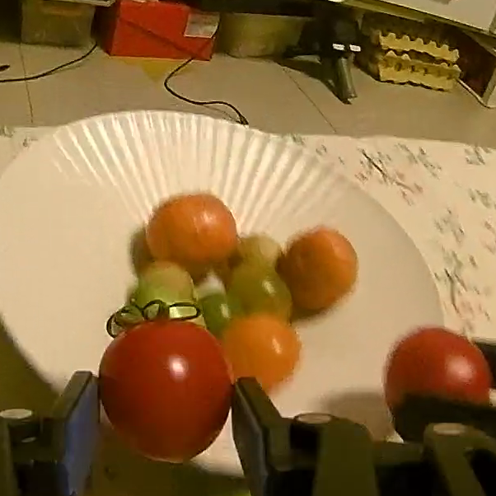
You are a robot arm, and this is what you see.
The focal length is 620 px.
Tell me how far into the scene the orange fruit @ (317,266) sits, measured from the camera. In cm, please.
27

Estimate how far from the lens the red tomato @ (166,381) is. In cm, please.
14

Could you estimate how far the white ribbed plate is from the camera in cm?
28

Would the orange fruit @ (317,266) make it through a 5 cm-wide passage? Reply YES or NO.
YES

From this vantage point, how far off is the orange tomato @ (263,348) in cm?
22

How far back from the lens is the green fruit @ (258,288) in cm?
27

